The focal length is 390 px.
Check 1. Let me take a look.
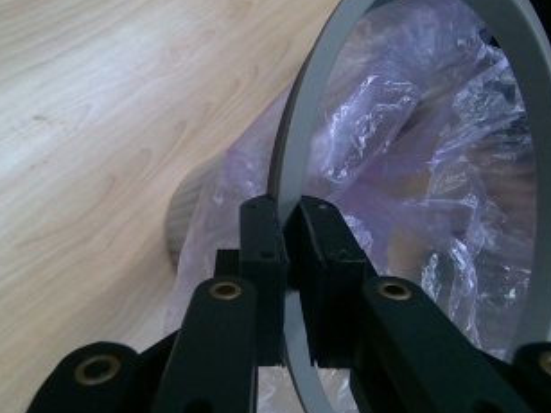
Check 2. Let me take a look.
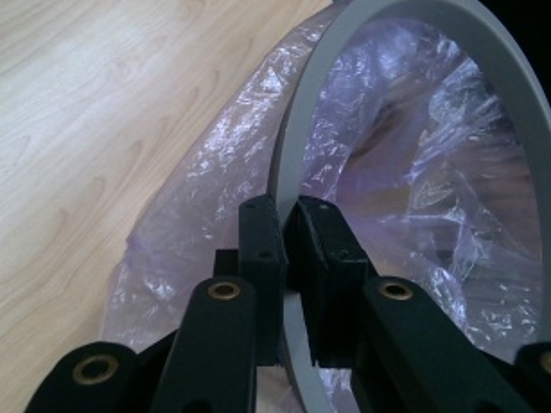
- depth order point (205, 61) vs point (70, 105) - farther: Point (205, 61).
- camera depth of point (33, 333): 290 mm.
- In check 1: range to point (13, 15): 313 mm.
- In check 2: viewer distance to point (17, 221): 292 mm.
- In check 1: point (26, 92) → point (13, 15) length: 67 mm.
